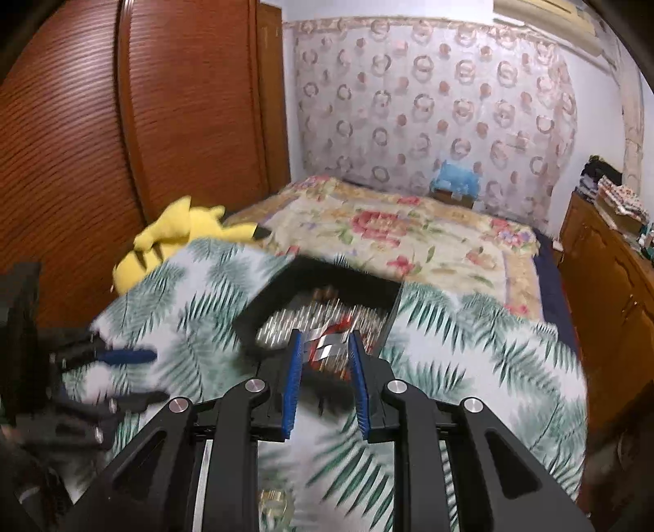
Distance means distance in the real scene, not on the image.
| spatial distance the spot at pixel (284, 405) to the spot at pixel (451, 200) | 1816 millimetres. |
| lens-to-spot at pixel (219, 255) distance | 409 millimetres. |
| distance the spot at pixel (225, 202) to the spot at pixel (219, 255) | 855 millimetres. |
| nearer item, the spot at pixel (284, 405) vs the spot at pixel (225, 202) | The spot at pixel (284, 405). |
